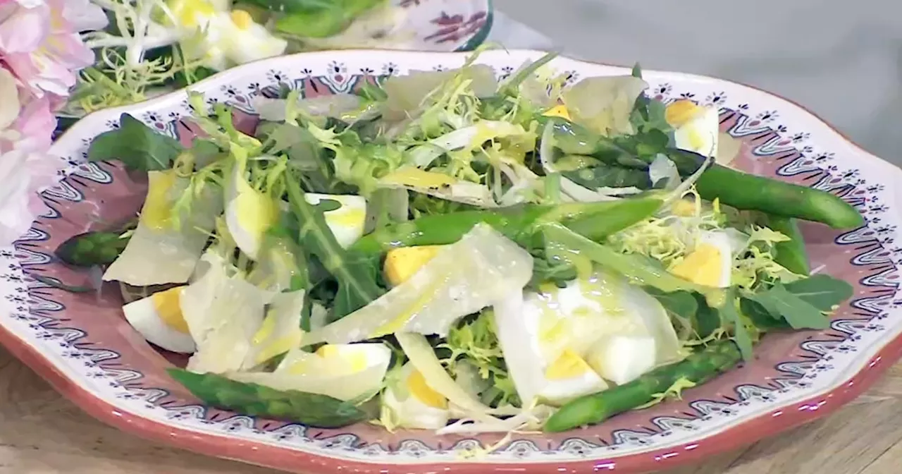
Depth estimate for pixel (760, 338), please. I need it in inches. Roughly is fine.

It's roughly 29 inches from the lens.

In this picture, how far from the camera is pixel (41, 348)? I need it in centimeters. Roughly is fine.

It's roughly 68 centimeters from the lens.

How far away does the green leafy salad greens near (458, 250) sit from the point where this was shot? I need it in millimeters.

Roughly 703 millimeters.

